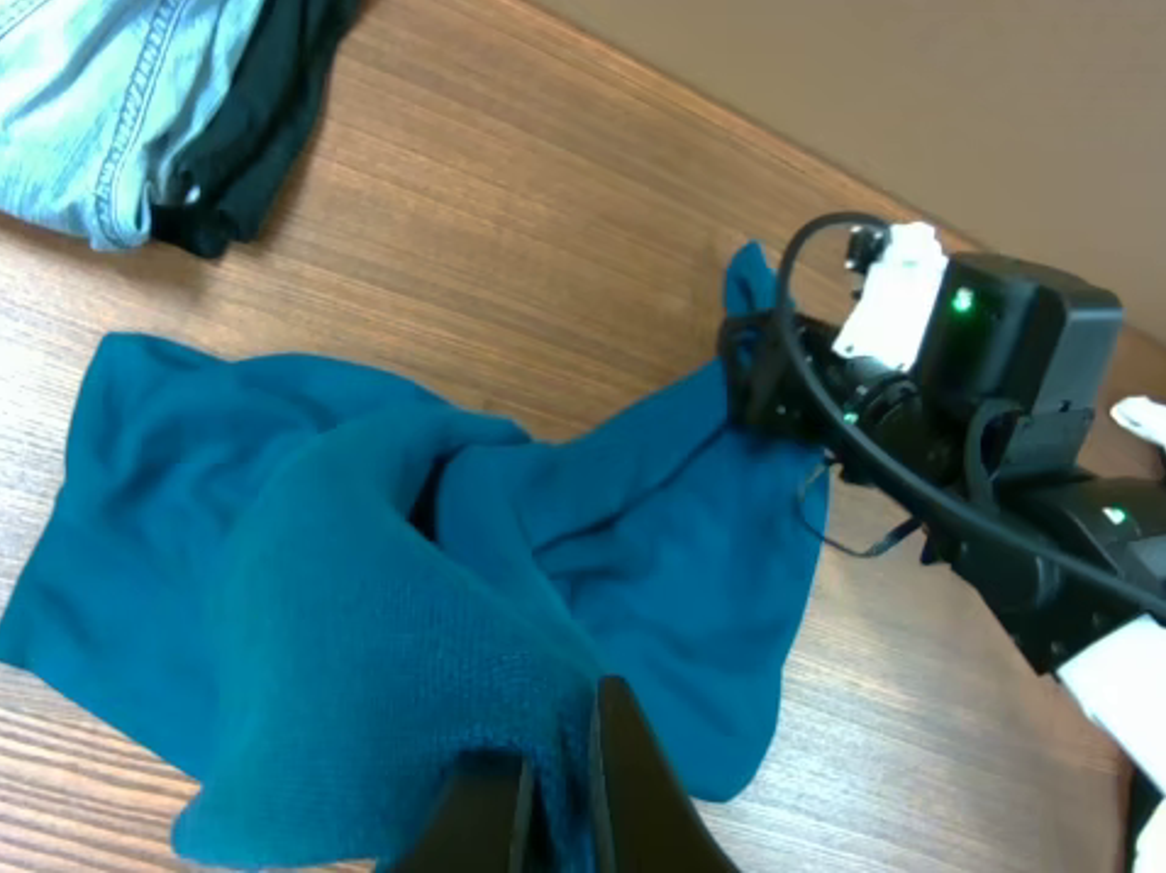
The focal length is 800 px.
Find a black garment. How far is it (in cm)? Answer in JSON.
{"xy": [237, 157], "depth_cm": 41.1}
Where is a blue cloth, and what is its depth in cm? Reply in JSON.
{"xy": [601, 552], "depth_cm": 45.9}
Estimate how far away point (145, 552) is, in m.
0.38
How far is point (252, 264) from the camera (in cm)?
43.7
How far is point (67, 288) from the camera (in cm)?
40.0
